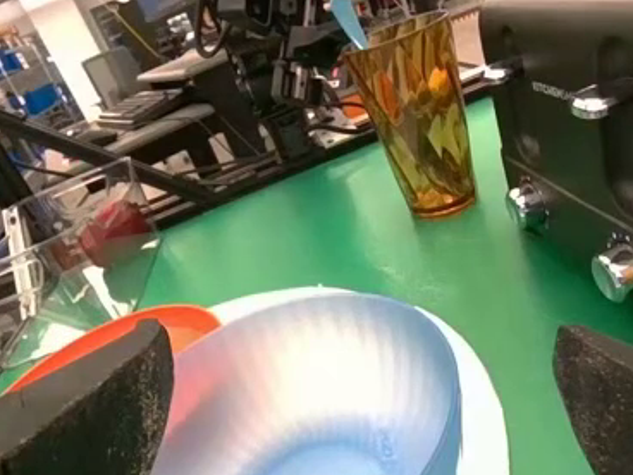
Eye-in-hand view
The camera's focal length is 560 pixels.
**Question:** Which has the larger distance to the camera, the spot at (191, 224) or the spot at (570, 97)? Use a full sentence.
**Answer:** Measured from the camera, the farther of the spot at (191, 224) and the spot at (570, 97) is the spot at (191, 224).

**Question:** Which is closer to where the photo was taken from, the spot at (253, 210) or the spot at (510, 24)? Use a full sentence.
**Answer:** In the comparison between the spot at (253, 210) and the spot at (510, 24), the closer to the camera is the spot at (510, 24).

**Question:** what depth is the spot at (85, 212) at
Use millimeters. A rough figure will do. Use a full sentence.
**Answer:** The spot at (85, 212) sits 716mm from the camera.

**Question:** Can you tell if the spot at (7, 260) is more than 1000mm away from the camera?
**Answer:** Nope.

**Question:** Please tell me the depth of the spot at (458, 272) as seen from the camera. Use millimeters. A rough figure will do. Use a full sentence.
**Answer:** The camera sees the spot at (458, 272) at a depth of 420mm.

